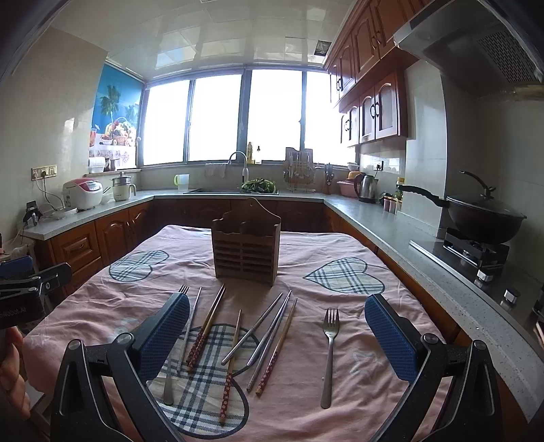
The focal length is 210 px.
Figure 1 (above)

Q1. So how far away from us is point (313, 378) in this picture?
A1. Its depth is about 226mm.

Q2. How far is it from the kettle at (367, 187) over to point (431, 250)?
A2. Best guess: 1126mm.

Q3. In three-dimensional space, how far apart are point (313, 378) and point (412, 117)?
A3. approx 1174mm

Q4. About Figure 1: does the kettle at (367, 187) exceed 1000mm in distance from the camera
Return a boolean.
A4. true

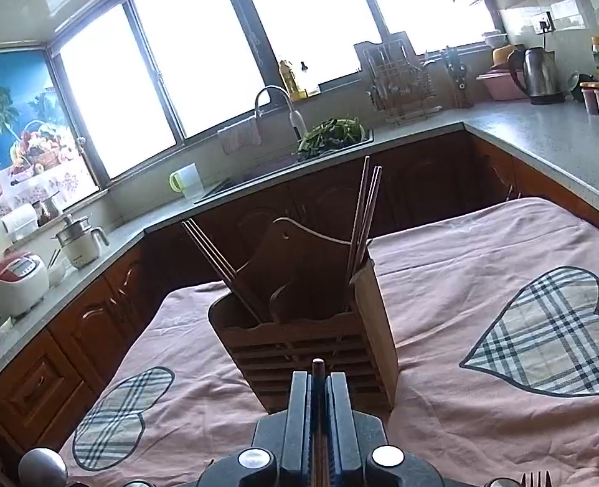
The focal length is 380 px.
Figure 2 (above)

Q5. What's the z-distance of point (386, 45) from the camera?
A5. That's 1556mm.

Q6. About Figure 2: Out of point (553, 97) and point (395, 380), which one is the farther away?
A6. Point (553, 97) is the more distant one.

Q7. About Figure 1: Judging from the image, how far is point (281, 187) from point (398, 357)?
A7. Approximately 2027mm.

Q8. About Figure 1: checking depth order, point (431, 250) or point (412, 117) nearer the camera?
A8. It's point (431, 250).

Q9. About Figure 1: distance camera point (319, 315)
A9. The depth is 356mm.

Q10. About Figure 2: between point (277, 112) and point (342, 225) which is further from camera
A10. Point (277, 112) is deeper.

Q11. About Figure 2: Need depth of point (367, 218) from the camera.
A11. 321mm or so.

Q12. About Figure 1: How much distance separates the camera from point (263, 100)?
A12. I'd say 2013mm.

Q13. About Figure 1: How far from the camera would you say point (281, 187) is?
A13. Maybe 2029mm.

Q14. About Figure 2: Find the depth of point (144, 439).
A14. I'd estimate 396mm.

